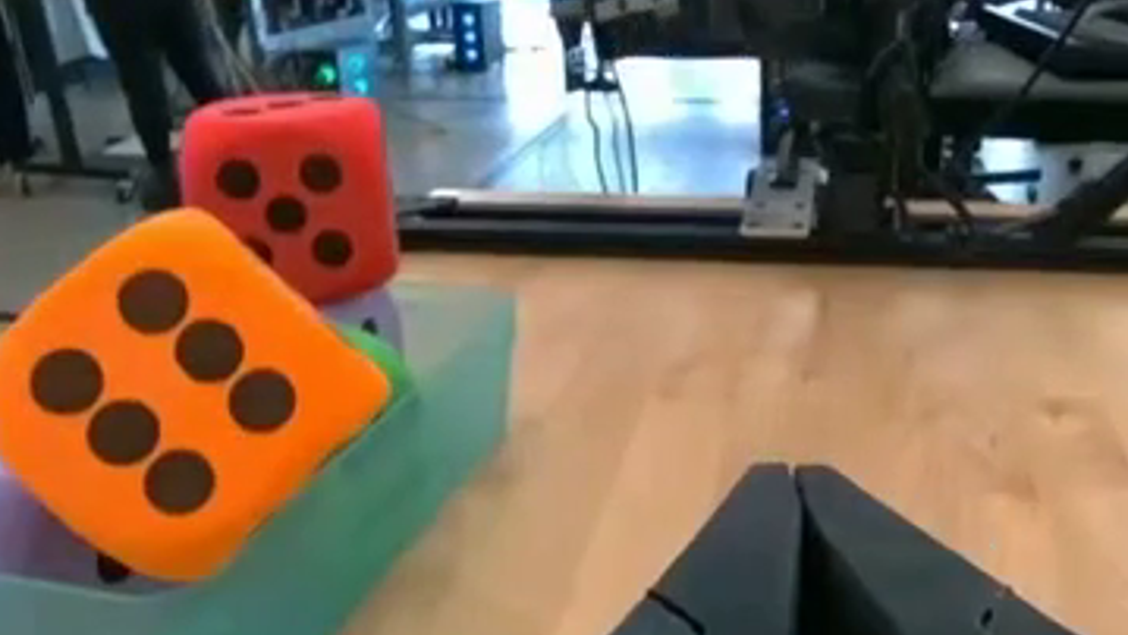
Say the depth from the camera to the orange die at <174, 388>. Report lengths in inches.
About 10.9 inches
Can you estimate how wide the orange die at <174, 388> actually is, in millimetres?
About 84 millimetres
